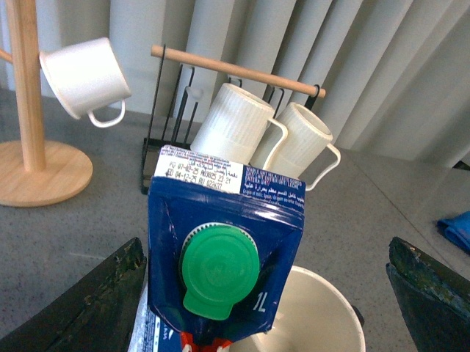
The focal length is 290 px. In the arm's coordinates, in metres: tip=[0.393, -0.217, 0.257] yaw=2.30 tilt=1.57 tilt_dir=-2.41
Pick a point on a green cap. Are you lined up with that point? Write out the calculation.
Green cap: pixel (221, 259)
Where the gripper would land, going straight down: (260, 242)
Offset right in the picture ≈ -0.013 m
Offset up in the picture ≈ -0.014 m
Picture right, in the arm's axes = (cos(yaw), sin(yaw)) = (cos(2.30), sin(2.30)) = (-0.666, 0.746)
Picture up, in the arm's axes = (-sin(yaw), cos(yaw)) = (-0.746, -0.666)
Move = offset right × picture right + offset up × picture up = -0.013 × (-0.666, 0.746) + (-0.014) × (-0.746, -0.666) = (0.019, 0.000) m
Target = tip + move = (0.393, -0.217) + (0.019, 0.000) = (0.412, -0.217) m
Length of the move = √(0.019² + 0.000²) = 0.019 m
Lined up (within 0.02 m)? 0.019 < 0.02, so yes
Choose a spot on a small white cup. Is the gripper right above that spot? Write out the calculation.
Small white cup: pixel (84, 75)
Where the gripper would land, going straight down: (260, 242)
Offset right in the picture ≈ -0.154 m
Offset up in the picture ≈ 0.224 m
Picture right, in the arm's axes = (cos(yaw), sin(yaw)) = (cos(2.30), sin(2.30)) = (-0.666, 0.746)
Picture up, in the arm's axes = (-sin(yaw), cos(yaw)) = (-0.746, -0.666)
Move = offset right × picture right + offset up × picture up = -0.154 × (-0.666, 0.746) + 0.224 × (-0.746, -0.666) = (-0.065, -0.264) m
Target = tip + move = (0.393, -0.217) + (-0.065, -0.264) = (0.328, -0.481) m
Length of the move = √((-0.065)² + (-0.264)²) = 0.272 m
Lined up (within 0.02 m)? 0.272 ≥ 0.02, so no
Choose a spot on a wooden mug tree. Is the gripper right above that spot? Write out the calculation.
Wooden mug tree: pixel (42, 172)
Where the gripper would land, going straight down: (260, 242)
Offset right in the picture ≈ -0.196 m
Offset up in the picture ≈ 0.231 m
Picture right, in the arm's axes = (cos(yaw), sin(yaw)) = (cos(2.30), sin(2.30)) = (-0.666, 0.746)
Picture up, in the arm's axes = (-sin(yaw), cos(yaw)) = (-0.746, -0.666)
Move = offset right × picture right + offset up × picture up = -0.196 × (-0.666, 0.746) + 0.231 × (-0.746, -0.666) = (-0.042, -0.300) m
Target = tip + move = (0.393, -0.217) + (-0.042, -0.300) = (0.351, -0.517) m
Length of the move = √((-0.042)² + (-0.300)²) = 0.303 m
Lined up (within 0.02 m)? 0.303 ≥ 0.02, so no
